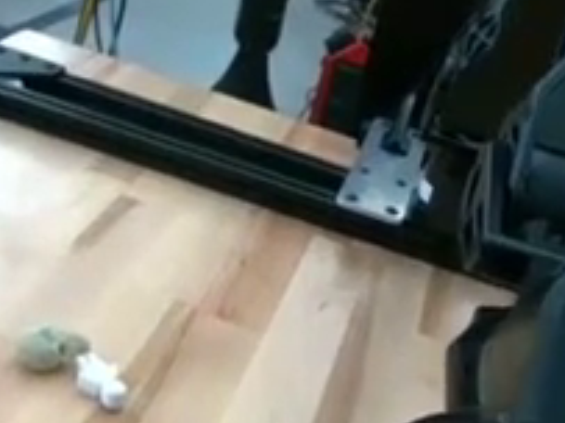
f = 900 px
Straight-line distance, the surface at <391, 329> to the surface at <313, 129>?
roughly 286 millimeters

Camera distance of the surface at <313, 129>?
roughly 803 millimeters

Depth of the surface at <182, 109> minus depth of the surface at <488, 96>?
roughly 165 millimeters

Figure out whether the surface at <527, 318> or the surface at <391, 276> is nearer the camera.
the surface at <527, 318>

Can you estimate how far the surface at <488, 96> is from the surface at <182, 109>?
roughly 265 millimeters

Of the surface at <246, 107> and the surface at <391, 329>, is the latter farther from the camera?
no

What is the Euclidean distance between the surface at <527, 318> and the surface at <246, 107>?
roughly 613 millimeters

